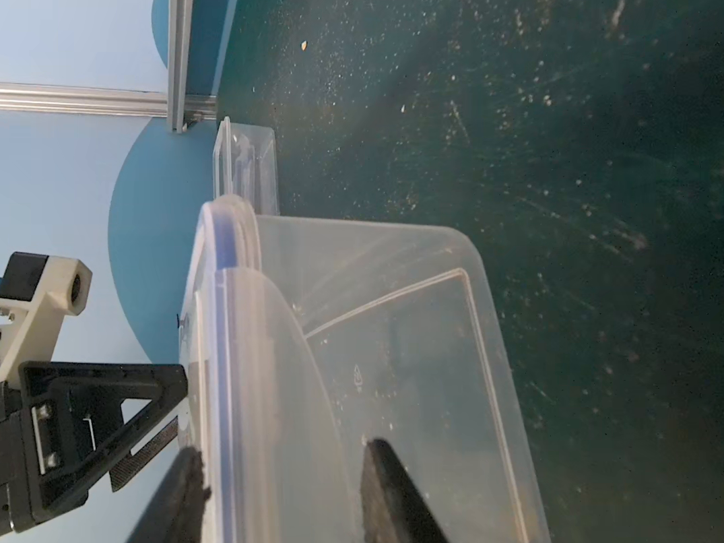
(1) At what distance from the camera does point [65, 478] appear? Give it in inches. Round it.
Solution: 8
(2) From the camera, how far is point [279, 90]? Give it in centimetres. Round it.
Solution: 35
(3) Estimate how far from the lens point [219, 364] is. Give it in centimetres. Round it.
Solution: 10
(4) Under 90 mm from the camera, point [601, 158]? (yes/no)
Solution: no
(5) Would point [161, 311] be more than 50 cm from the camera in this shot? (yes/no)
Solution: yes
